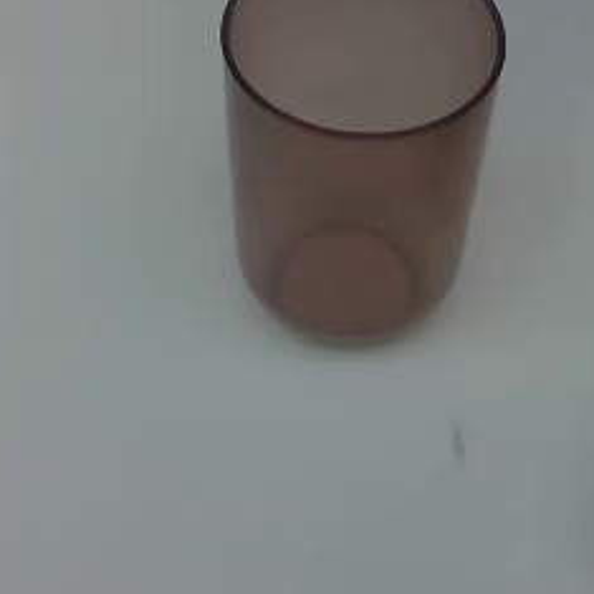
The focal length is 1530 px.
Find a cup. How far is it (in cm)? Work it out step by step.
Location: (362, 49)
Endpoints: (231, 141), (484, 141)
Apparent size = 484 - 231 = 253 px
Physical size ~ 6.3 cm
Distance = focal length * physical size / apparent size = 1530 * 6.3 / 253 = 38.1 cm
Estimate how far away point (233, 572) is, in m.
0.397
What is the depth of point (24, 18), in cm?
50.2
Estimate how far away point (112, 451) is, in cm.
41.5
